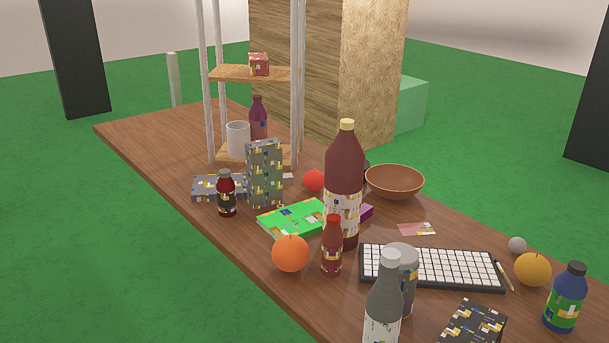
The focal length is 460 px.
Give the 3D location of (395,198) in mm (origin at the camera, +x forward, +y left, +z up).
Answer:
(1257, -247, -73)

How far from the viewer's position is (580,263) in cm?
83.5

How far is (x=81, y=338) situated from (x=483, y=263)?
1.366m

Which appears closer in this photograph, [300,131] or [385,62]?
[300,131]

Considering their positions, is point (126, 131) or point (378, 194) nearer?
point (378, 194)

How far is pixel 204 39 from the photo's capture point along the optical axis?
50.93 inches

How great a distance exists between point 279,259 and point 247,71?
656 millimetres

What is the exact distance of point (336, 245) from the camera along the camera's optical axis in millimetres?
961

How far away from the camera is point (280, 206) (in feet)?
4.090

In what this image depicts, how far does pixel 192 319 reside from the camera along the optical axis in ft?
5.574

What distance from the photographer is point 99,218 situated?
227.9 centimetres

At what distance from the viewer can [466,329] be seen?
79.0 centimetres

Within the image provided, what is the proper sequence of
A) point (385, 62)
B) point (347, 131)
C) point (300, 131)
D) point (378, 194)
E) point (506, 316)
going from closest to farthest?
point (506, 316)
point (347, 131)
point (378, 194)
point (300, 131)
point (385, 62)

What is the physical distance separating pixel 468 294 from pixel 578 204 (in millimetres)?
1868

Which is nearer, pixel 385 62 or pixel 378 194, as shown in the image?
pixel 378 194

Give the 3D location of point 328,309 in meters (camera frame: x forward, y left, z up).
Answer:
(0.918, -0.048, -0.273)

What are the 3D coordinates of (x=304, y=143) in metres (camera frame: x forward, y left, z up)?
(1.623, -0.001, 0.097)

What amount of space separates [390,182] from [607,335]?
0.651 meters

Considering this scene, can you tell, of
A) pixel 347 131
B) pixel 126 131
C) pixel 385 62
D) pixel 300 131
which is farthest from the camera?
pixel 385 62

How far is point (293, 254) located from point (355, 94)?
190.4cm

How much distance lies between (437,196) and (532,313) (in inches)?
64.04

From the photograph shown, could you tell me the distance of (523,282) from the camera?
0.975 m

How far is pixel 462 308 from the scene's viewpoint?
83.2 cm
